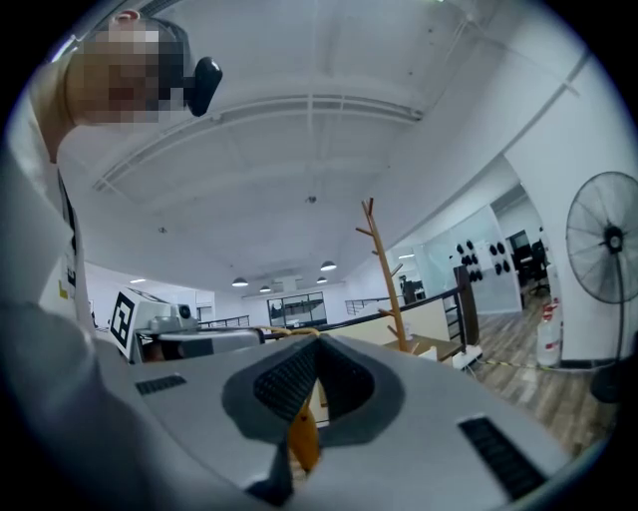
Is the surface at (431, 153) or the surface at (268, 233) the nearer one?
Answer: The surface at (431, 153).
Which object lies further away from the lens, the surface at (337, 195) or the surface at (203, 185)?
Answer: The surface at (337, 195).
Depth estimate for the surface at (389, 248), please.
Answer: 3.39 metres.
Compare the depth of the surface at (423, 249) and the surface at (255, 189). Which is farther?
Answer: The surface at (423, 249).
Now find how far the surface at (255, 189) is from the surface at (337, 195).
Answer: 1.76 metres.
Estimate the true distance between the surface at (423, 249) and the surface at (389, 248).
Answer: 1.94 metres.
